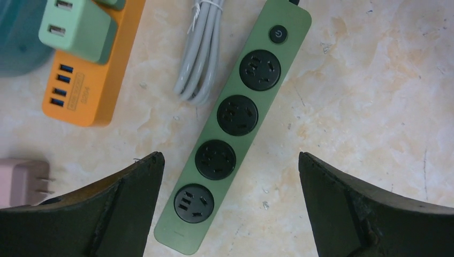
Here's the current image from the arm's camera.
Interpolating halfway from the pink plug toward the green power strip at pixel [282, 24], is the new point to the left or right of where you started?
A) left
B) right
B
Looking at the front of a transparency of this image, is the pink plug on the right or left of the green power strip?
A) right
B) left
B
